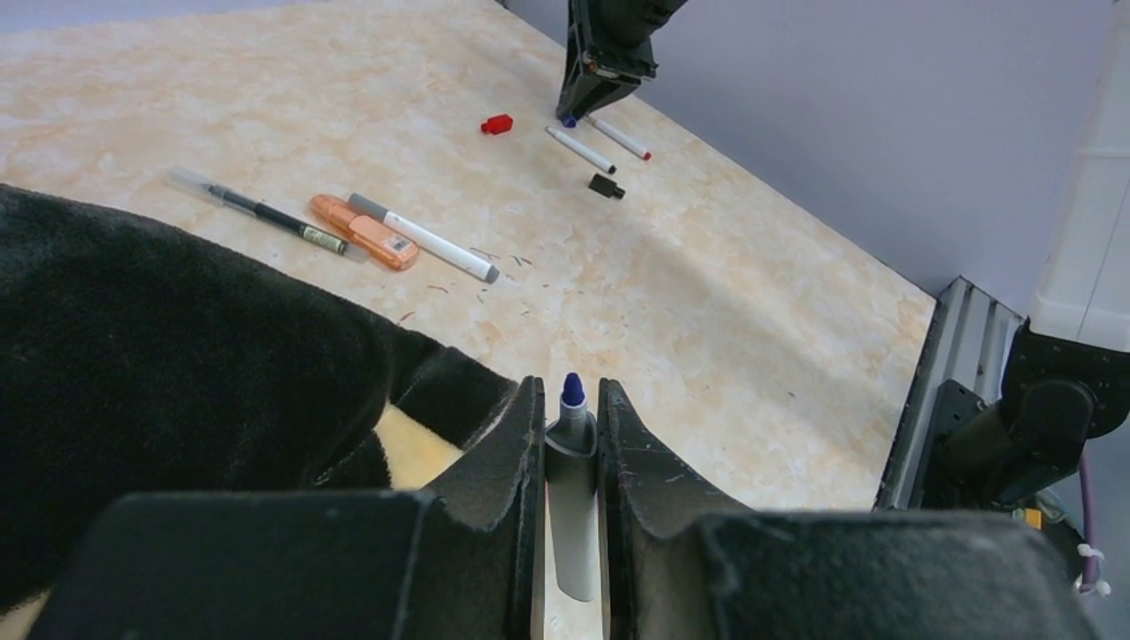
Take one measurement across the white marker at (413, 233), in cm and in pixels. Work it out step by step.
Actual span ≈ 12.1 cm
Opposite edges: (349, 200), (497, 277)
Span in pixels = √((497 - 349)² + (277 - 200)²) = 167 px
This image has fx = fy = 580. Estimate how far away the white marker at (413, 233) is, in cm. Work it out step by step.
Distance = focal length · actual span / span in pixels = 580 · 12.1 / 167 = 42.0 cm
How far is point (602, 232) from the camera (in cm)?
50.6
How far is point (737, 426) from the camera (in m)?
0.409
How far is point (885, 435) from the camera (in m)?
0.455
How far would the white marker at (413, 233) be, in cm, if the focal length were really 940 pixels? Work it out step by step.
Distance = focal length · actual span / span in pixels = 940 · 12.1 / 167 = 68.1 cm
